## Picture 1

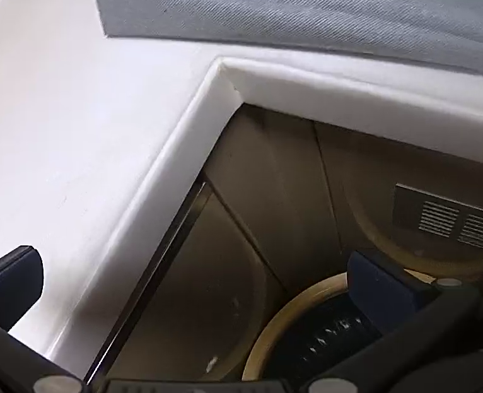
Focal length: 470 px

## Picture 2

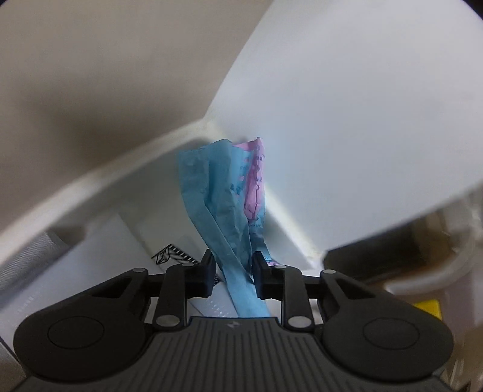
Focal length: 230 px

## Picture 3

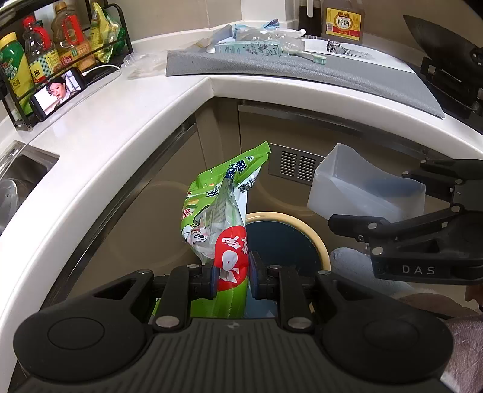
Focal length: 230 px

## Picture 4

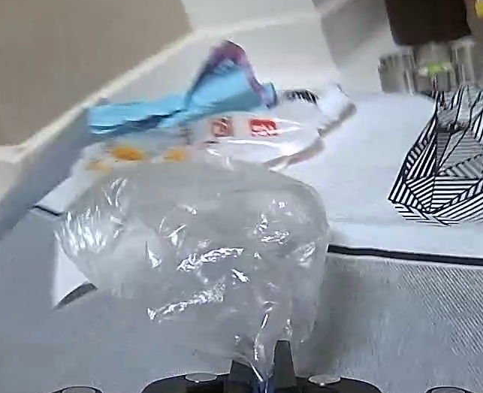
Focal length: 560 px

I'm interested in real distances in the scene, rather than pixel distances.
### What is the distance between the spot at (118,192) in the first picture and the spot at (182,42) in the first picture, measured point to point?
~11.1 cm

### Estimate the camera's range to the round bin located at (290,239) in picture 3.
~57.5 cm

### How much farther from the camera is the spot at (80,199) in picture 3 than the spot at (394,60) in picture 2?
12.3 cm

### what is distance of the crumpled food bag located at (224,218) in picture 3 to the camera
~16.4 cm

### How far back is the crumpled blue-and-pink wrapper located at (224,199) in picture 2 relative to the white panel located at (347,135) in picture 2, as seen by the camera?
~2.5 cm

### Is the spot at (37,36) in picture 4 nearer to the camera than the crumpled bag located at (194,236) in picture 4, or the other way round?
the crumpled bag located at (194,236) in picture 4

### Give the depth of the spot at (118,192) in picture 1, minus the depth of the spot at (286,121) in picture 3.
-11.6 cm

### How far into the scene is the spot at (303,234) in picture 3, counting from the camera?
~52.2 cm

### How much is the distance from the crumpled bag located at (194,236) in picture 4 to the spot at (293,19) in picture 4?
~36.8 cm

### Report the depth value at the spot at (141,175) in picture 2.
~14.1 cm

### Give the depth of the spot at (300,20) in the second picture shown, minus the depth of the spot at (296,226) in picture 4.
-6.9 cm

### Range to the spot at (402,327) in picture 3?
~4.7 cm

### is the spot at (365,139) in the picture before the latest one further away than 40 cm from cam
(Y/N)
N

